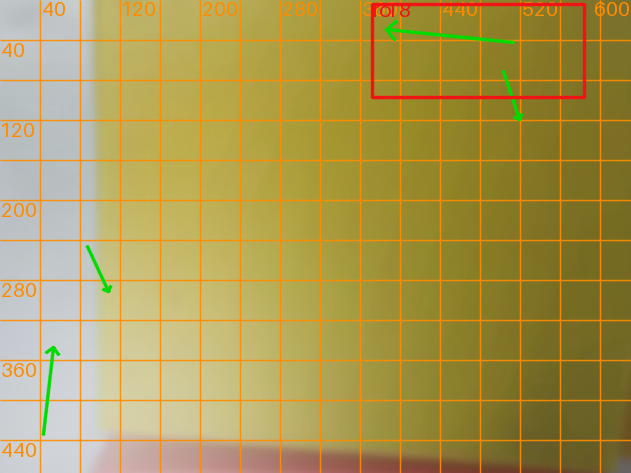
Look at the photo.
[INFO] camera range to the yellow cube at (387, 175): 77 millimetres.
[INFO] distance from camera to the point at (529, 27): 74 millimetres.
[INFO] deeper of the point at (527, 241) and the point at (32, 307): The point at (32, 307).
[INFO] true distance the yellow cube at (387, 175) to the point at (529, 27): 14 millimetres.
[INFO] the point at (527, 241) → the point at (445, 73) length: 14 millimetres.
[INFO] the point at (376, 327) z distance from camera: 80 millimetres.
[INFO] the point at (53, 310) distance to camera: 111 millimetres.
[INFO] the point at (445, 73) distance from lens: 75 millimetres.
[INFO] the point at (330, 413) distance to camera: 82 millimetres.
